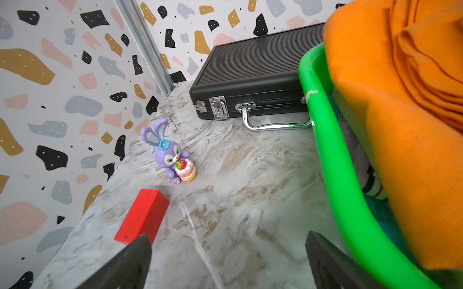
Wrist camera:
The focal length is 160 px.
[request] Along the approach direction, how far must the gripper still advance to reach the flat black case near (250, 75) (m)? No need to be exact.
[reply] Around 0.21 m.
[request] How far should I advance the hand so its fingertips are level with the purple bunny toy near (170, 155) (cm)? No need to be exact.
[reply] Around 12 cm.
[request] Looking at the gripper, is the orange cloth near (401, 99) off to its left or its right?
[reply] Right.
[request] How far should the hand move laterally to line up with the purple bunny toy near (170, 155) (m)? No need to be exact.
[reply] Left: 0.08 m.
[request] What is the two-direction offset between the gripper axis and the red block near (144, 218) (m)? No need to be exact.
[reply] Left: 0.09 m, down: 0.06 m.
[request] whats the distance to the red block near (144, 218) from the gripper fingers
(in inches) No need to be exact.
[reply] Around 5 in.
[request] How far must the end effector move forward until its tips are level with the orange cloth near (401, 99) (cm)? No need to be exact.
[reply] Around 4 cm.
